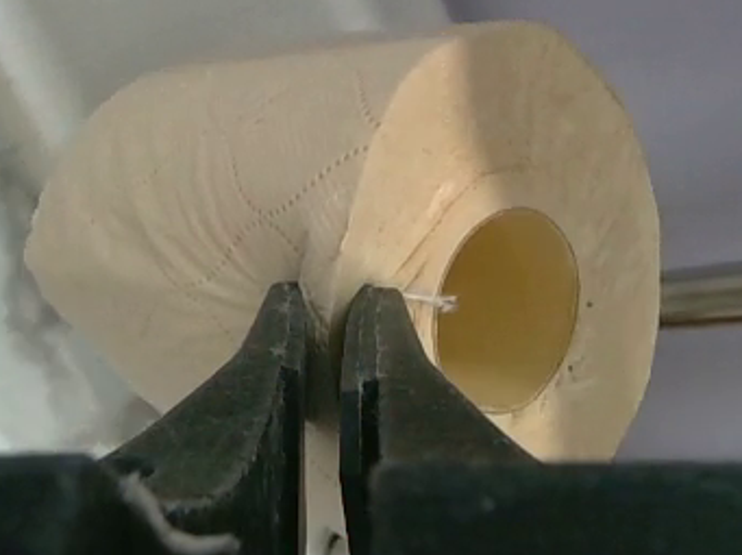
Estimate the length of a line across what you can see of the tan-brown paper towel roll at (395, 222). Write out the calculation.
Real span ~ 14.3 cm
Edge pixels: (53, 178), (657, 257)
Apparent span = sqrt((657 - 53)**2 + (257 - 178)**2) = 609 px
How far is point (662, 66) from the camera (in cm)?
35.3
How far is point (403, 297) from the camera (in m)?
0.135
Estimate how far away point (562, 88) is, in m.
0.174
